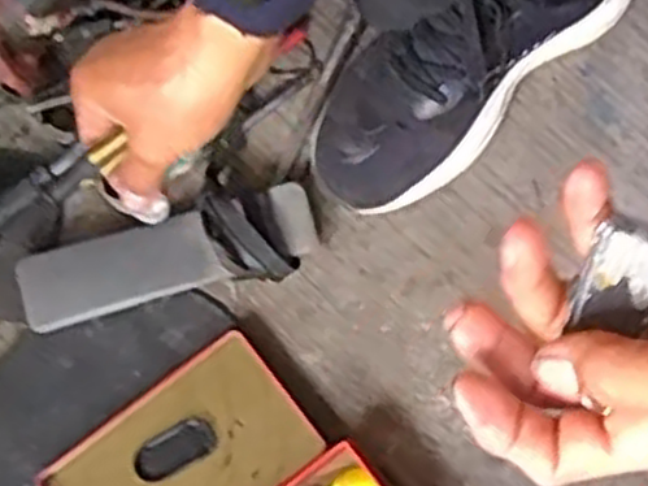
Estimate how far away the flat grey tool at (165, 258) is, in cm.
65.6
